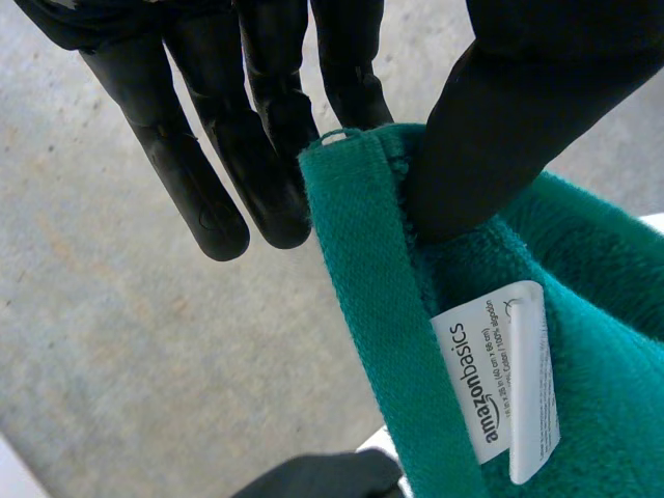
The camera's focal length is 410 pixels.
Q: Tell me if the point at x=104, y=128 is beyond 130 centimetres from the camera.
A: Nope.
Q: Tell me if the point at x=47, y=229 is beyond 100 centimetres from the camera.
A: Nope.
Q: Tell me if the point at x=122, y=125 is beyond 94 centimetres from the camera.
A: Nope.
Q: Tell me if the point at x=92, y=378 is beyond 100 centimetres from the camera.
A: Nope.
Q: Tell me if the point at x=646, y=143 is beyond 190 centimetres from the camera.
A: Nope.
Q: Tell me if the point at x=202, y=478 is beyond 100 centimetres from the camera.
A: Nope.
